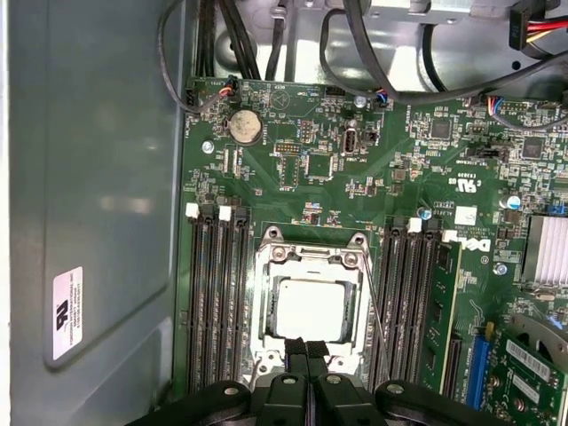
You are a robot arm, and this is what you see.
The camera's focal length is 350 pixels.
What's the camera depth reading for the surface at (51, 16)?
[a] 0.050 m
[b] 0.024 m
[c] 0.102 m
Answer:
[c] 0.102 m
What's the camera depth reading for the surface at (167, 357)?
[a] 0.115 m
[b] 0.056 m
[c] 0.240 m
[d] 0.498 m
Answer:
[c] 0.240 m
What's the camera depth reading for the surface at (455, 84)?
[a] 0.074 m
[b] 0.155 m
[c] 0.107 m
[d] 0.224 m
Answer:
[d] 0.224 m
What's the camera depth reading for the surface at (169, 90)?
[a] 0.190 m
[b] 0.133 m
Answer:
[a] 0.190 m
What's the camera depth reading for the surface at (196, 62)?
[a] 0.425 m
[b] 0.128 m
[c] 0.070 m
[d] 0.233 m
Answer:
[d] 0.233 m
What's the camera depth reading for the surface at (193, 62)?
[a] 0.386 m
[b] 0.233 m
Answer:
[b] 0.233 m
How far into the scene is the surface at (493, 145), counting from the camera?
[a] 0.218 m
[b] 0.105 m
[c] 0.051 m
Answer:
[a] 0.218 m
So how far is the surface at (493, 145) from the surface at (169, 90)?
[a] 0.092 m
[b] 0.197 m
Answer:
[b] 0.197 m
